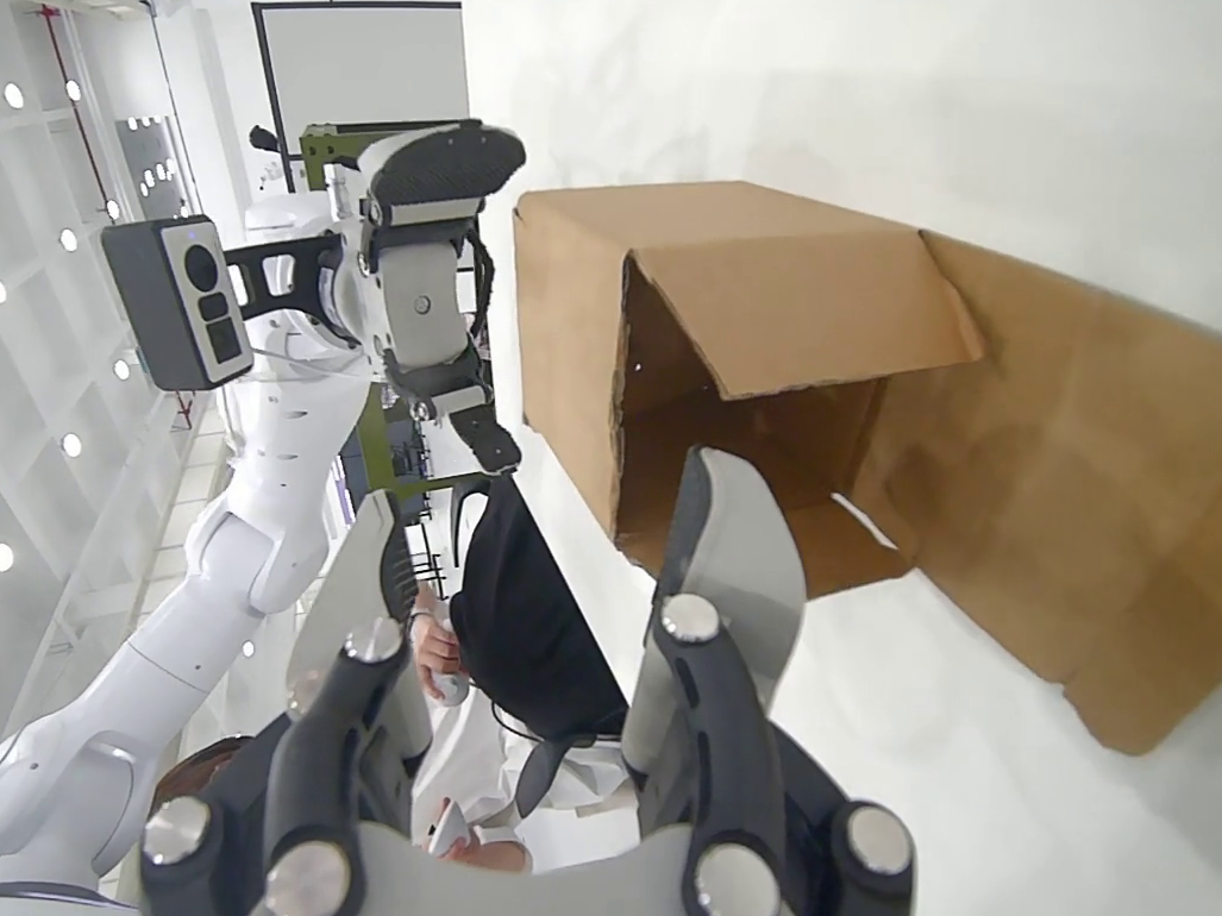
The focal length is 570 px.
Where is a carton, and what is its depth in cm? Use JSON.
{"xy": [1100, 476], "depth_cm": 10.6}
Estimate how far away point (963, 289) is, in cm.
12.6
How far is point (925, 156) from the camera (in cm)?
12.8
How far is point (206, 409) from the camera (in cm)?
604.0
